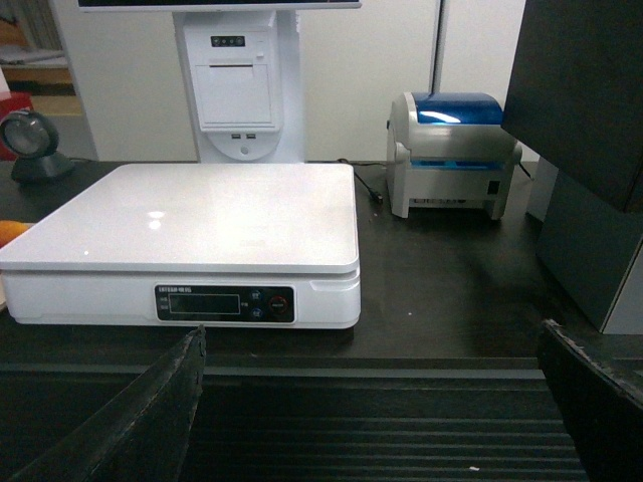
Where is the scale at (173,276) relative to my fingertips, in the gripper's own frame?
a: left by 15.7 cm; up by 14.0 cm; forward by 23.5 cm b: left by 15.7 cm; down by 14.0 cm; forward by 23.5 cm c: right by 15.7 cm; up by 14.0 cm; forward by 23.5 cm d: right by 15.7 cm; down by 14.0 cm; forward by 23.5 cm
b
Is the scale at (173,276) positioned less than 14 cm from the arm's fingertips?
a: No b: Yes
a
